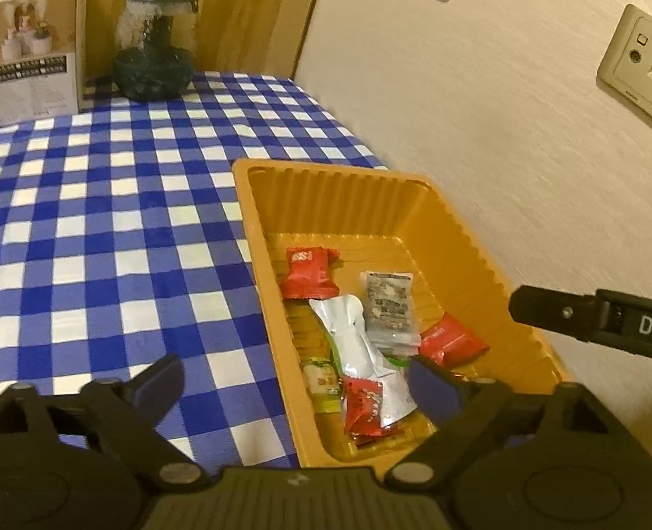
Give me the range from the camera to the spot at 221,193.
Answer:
39.7 centimeters
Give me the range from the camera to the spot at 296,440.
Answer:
17.5 centimeters
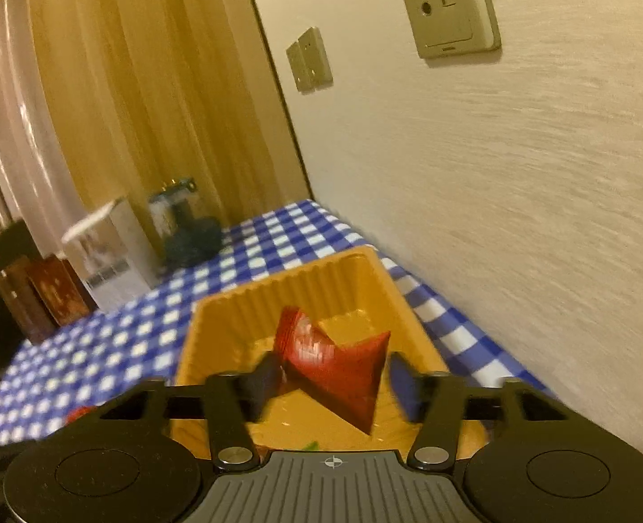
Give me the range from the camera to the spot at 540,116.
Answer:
15.1 centimeters
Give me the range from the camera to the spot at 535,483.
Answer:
4.1 centimeters
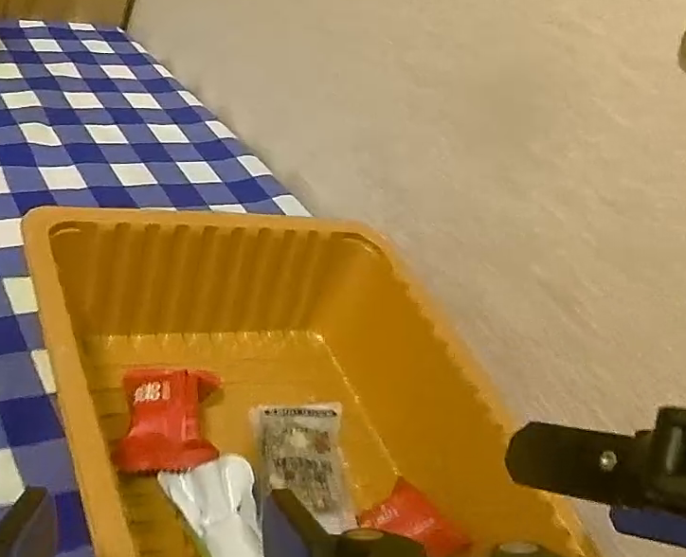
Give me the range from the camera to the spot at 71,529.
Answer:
26.3 centimeters
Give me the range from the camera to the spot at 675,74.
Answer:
33.8 centimeters
